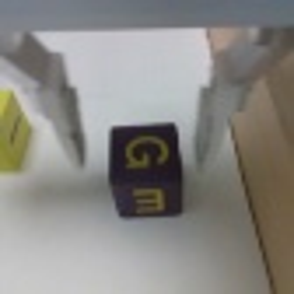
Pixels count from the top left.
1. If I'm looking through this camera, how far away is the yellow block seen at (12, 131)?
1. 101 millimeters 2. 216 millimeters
2. 216 millimeters
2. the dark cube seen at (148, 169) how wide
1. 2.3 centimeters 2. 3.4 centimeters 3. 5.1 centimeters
2. 3.4 centimeters
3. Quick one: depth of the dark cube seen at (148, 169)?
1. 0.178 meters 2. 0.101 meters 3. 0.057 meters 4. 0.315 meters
1. 0.178 meters
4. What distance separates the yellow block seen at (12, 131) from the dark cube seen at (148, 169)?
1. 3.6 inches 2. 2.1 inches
1. 3.6 inches
